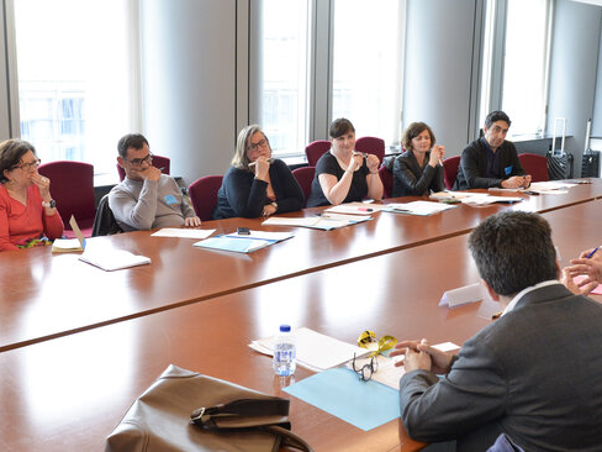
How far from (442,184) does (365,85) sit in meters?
3.03

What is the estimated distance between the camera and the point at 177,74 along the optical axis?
233 inches

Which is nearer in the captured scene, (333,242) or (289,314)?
(289,314)

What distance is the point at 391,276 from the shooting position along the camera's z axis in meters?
3.09

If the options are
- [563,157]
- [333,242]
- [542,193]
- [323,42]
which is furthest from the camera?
[563,157]

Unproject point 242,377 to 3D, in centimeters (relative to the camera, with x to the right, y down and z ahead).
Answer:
(-16, 42, 199)

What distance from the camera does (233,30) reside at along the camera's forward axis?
6.11 meters

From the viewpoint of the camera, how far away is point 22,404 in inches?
70.8

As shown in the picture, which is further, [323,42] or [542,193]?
[323,42]

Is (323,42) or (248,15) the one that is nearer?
(248,15)

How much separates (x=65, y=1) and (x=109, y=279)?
3.52 metres

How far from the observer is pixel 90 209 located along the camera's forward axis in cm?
531

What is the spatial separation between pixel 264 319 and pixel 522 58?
9.31 m

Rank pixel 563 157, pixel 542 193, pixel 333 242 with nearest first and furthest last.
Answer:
pixel 333 242 → pixel 542 193 → pixel 563 157

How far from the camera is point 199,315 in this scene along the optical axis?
8.24ft

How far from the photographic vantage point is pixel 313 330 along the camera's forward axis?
238cm

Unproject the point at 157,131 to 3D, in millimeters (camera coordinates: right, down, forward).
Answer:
(-1212, -796, 6089)

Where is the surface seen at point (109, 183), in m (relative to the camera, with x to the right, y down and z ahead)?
(-1.56, -0.35, 5.88)

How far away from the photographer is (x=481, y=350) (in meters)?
1.59

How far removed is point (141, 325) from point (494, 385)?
1258mm

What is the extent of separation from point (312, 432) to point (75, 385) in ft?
2.20

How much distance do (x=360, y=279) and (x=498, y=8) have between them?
7.73 meters

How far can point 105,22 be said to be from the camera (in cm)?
593
